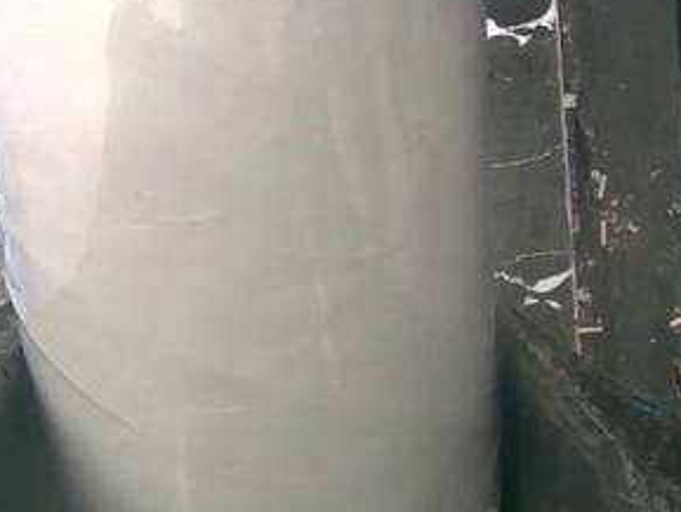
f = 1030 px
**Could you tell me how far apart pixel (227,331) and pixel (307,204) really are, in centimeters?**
1.4 centimeters

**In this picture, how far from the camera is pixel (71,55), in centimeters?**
8.8 centimeters

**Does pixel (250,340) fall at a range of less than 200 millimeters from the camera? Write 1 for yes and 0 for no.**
1

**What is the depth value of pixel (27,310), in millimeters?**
106 millimeters

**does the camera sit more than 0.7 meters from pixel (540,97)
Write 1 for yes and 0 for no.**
0

